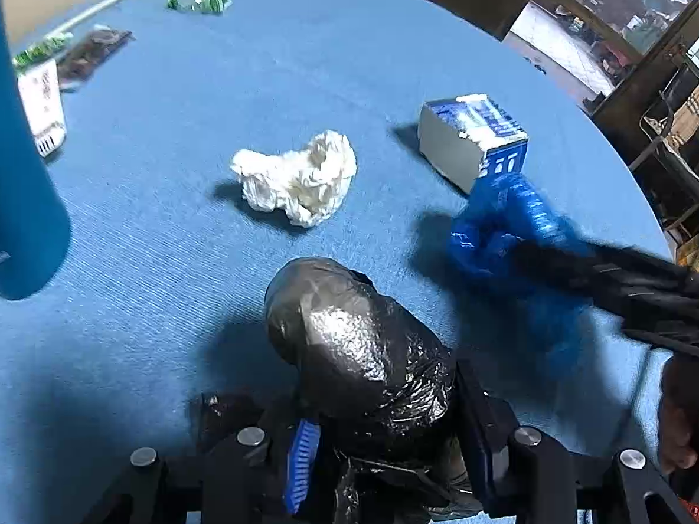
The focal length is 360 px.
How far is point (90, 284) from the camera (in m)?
0.139
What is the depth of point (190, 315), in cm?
15.5
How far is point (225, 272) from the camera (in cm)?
17.2
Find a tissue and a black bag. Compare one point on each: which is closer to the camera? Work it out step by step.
Tissue: at (297, 175), depth ≈ 18.2 cm
Black bag: at (362, 343), depth ≈ 9.3 cm
Compare the depths: 9.3 < 18.2
Answer: black bag
